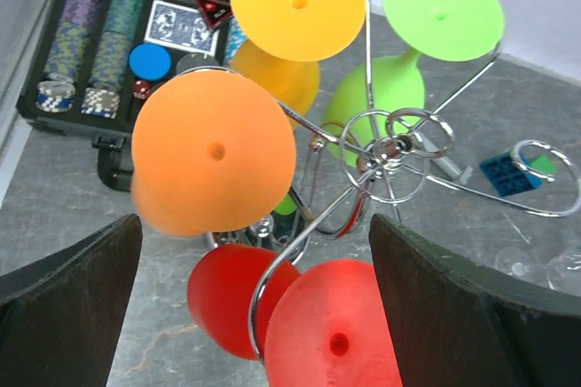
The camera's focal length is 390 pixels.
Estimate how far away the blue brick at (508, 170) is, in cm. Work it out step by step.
Actual size ≈ 6.5 cm
Opposite edges: (498, 156), (523, 191)
Size in pixels = √((523 − 498)² + (191 − 156)²) = 43 px
Distance = focal length × actual size / size in pixels = 390 × 6.5 / 43 = 59.0 cm
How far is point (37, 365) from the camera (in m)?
0.08
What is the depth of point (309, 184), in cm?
55.3
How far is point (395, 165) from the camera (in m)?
0.21
